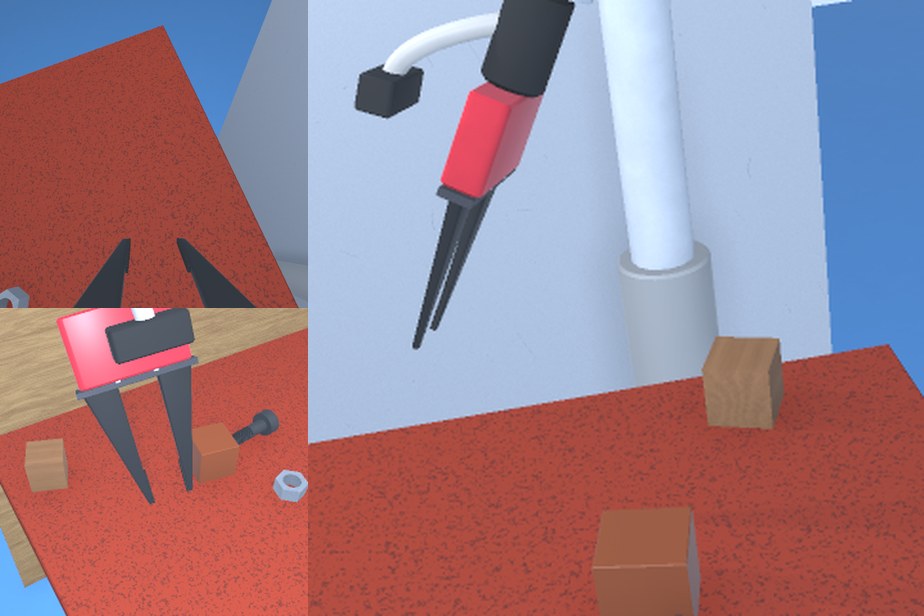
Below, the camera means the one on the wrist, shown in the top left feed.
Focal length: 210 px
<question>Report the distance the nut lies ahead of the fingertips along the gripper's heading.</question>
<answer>0.108 m</answer>
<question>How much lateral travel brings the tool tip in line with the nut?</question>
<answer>Left 0.190 m</answer>
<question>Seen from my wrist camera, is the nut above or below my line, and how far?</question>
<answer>Down 0.143 m</answer>
